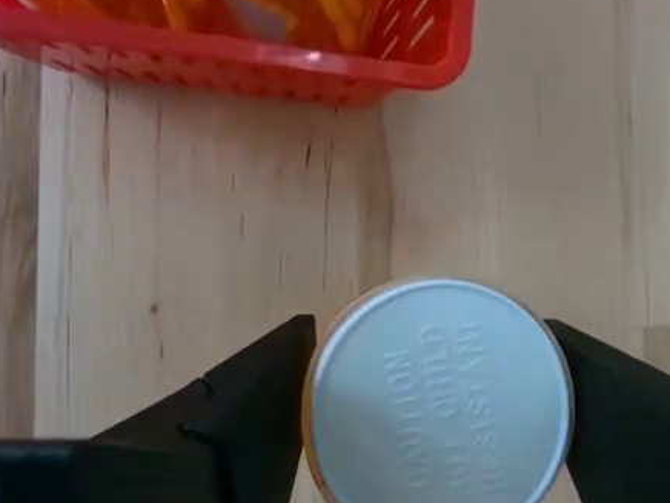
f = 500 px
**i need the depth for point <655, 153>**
about 6.1 inches

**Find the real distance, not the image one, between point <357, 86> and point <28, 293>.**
about 4.1 inches

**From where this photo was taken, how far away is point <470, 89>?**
about 6.0 inches

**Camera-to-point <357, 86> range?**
about 4.7 inches

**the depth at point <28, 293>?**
about 5.6 inches

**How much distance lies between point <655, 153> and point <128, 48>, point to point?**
about 6.2 inches

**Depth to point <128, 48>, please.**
about 3.9 inches

